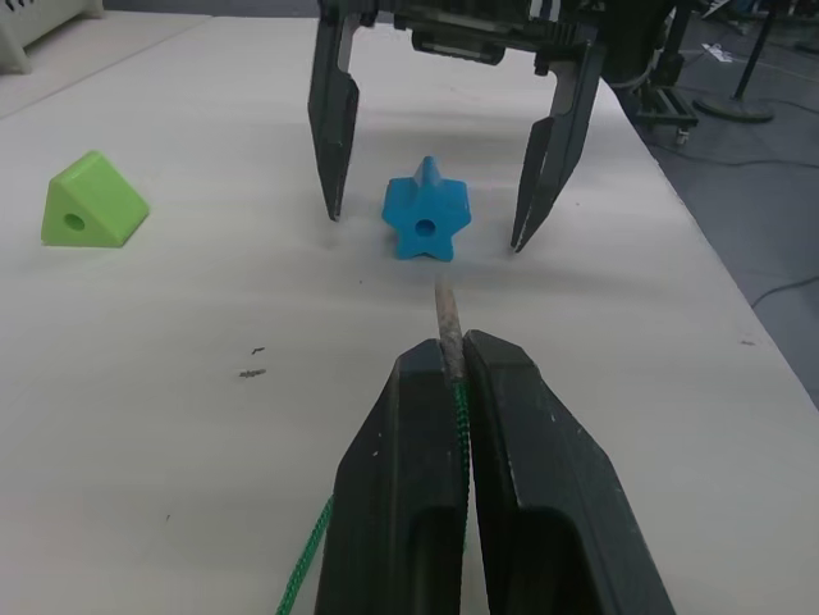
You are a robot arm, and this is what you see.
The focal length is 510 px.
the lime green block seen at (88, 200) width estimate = 39 mm
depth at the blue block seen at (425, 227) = 192 mm
